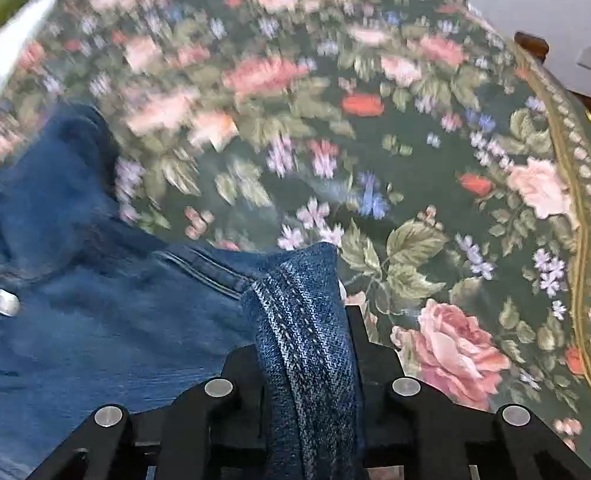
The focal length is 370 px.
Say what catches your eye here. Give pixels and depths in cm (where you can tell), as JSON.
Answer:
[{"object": "metal snap", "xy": [6, 300]}, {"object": "floral bedspread", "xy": [368, 154], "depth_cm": 19.7}]

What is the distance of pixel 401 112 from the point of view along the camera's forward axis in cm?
22.5

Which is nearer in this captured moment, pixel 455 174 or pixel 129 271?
pixel 129 271

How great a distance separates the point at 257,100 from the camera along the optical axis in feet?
0.73

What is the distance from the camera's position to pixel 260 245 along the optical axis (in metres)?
0.18

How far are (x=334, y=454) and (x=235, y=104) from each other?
20.5 cm

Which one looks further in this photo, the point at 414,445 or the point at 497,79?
the point at 497,79

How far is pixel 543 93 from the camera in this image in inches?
10.20

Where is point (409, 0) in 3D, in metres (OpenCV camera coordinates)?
(0.133, -0.283, 0.349)

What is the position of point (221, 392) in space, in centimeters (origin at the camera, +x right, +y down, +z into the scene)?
(-1.7, 3.5, 7.7)

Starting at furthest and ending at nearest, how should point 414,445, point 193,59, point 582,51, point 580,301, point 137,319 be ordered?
point 582,51 → point 193,59 → point 580,301 → point 137,319 → point 414,445

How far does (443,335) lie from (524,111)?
8.32 inches

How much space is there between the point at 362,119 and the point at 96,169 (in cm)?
16.1

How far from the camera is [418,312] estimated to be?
6.30 inches

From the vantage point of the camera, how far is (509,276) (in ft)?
0.57

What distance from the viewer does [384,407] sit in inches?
3.04

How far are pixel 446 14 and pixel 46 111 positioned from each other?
0.47 meters

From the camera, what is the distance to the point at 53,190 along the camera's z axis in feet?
0.55
